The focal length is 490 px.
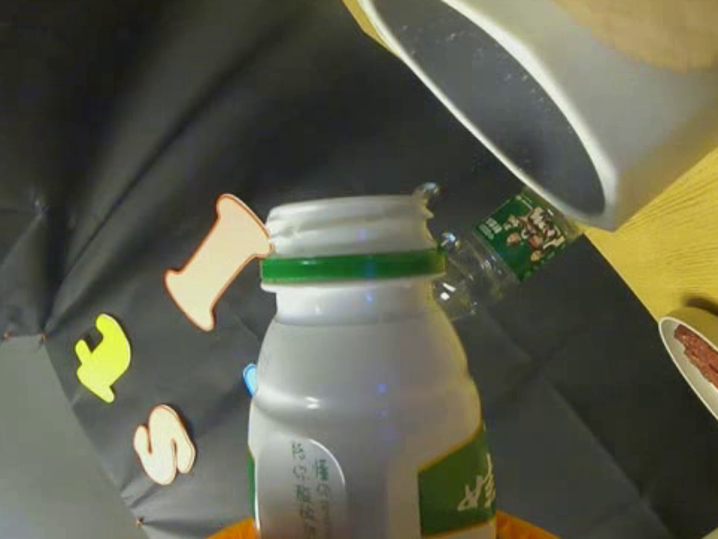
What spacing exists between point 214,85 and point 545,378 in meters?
0.818

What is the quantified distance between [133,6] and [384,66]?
0.462 metres

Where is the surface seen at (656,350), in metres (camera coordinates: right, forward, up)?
(0.435, 0.615, -0.126)

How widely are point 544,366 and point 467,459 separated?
656mm

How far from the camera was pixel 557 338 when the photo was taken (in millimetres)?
674

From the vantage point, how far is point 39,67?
0.625 meters

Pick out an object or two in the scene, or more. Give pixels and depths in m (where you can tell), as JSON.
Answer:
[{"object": "white plastic juice bottle", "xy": [369, 463], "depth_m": 0.079}, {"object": "white cup", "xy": [615, 47]}]

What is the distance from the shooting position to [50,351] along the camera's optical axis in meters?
1.146

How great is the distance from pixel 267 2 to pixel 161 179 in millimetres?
448

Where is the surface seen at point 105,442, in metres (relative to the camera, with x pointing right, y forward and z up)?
(-0.665, 1.065, -0.487)

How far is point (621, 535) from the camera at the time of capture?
586mm

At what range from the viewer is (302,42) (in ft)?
2.658

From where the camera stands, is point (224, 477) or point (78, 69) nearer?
point (78, 69)

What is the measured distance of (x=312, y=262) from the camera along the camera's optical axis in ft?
0.281

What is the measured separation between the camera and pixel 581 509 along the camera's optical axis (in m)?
0.624

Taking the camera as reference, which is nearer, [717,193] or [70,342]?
[717,193]

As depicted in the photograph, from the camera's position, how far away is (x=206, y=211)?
94.8cm

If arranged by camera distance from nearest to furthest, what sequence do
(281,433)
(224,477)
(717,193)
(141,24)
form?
(281,433) → (717,193) → (141,24) → (224,477)
